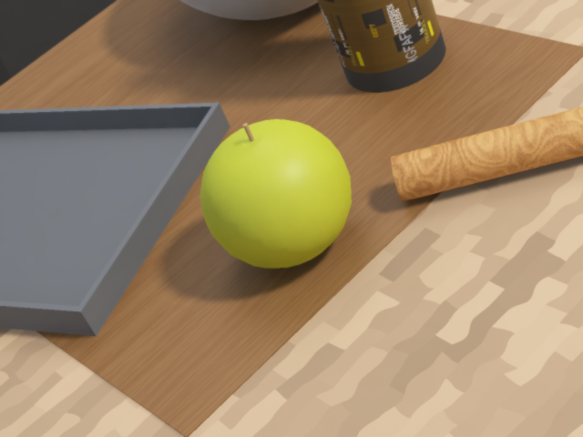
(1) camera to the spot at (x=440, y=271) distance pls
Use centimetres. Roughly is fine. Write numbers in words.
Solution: fifty-eight centimetres
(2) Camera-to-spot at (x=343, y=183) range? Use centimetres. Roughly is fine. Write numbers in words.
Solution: sixty centimetres
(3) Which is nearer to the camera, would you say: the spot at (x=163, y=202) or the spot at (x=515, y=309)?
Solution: the spot at (x=515, y=309)
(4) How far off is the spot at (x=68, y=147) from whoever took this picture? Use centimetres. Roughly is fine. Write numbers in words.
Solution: seventy-nine centimetres
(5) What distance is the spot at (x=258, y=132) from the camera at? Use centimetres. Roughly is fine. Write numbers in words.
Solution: sixty centimetres
